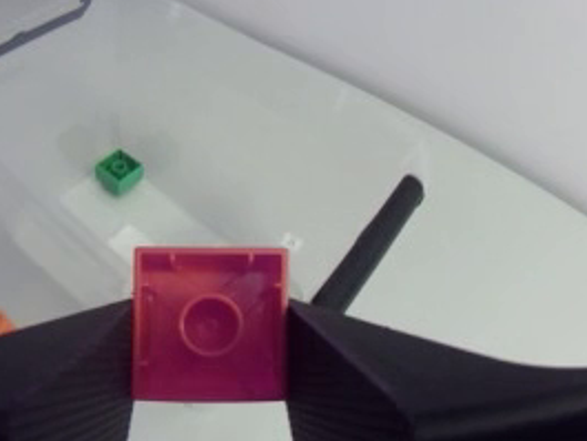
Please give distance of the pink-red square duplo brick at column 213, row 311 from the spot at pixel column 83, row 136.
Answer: approximately 35.5 centimetres
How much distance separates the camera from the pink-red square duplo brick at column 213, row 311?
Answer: approximately 10.1 centimetres
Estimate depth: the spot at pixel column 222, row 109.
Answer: approximately 35.9 centimetres
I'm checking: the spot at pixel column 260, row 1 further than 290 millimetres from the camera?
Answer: yes
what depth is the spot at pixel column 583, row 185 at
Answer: approximately 57.3 centimetres
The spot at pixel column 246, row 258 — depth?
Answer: approximately 10.2 centimetres
